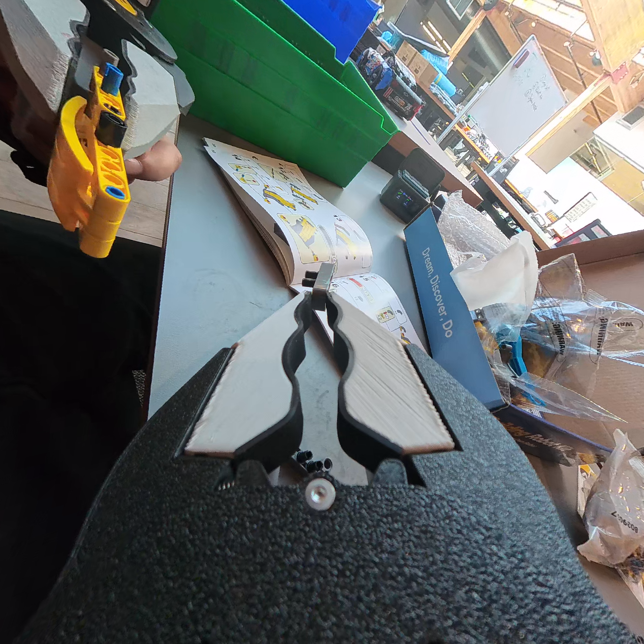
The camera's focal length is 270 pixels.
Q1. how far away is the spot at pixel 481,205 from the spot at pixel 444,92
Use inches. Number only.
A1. 59.7

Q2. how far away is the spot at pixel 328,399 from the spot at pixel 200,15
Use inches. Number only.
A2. 12.7

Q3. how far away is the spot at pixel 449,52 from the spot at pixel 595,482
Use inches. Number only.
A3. 249.8

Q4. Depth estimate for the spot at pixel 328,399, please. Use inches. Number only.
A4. 7.6

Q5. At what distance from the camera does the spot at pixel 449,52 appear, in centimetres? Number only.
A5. 436.2

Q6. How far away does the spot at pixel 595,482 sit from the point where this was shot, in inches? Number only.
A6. 11.1

